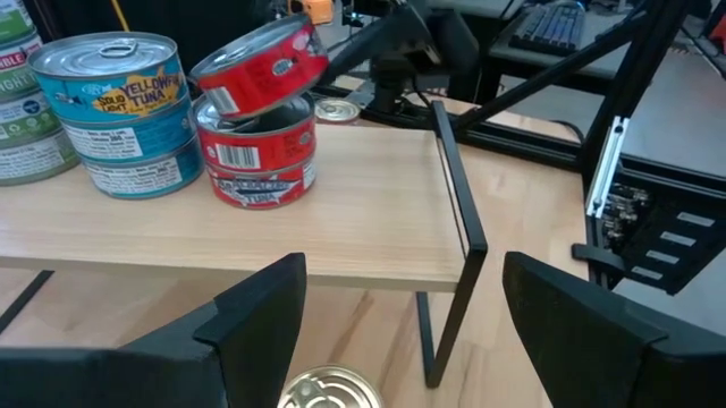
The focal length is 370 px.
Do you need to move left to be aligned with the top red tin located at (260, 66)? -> Yes.
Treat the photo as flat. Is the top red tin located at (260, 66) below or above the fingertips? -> The top red tin located at (260, 66) appears above the fingertips in the photo.
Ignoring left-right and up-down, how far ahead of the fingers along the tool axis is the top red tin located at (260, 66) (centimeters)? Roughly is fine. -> Estimated 12 centimeters.
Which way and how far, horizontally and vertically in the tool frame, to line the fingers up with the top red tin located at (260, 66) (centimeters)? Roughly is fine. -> It's 7 centimeters to the left and 6 centimeters up.
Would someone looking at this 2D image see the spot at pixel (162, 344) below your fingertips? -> Yes.
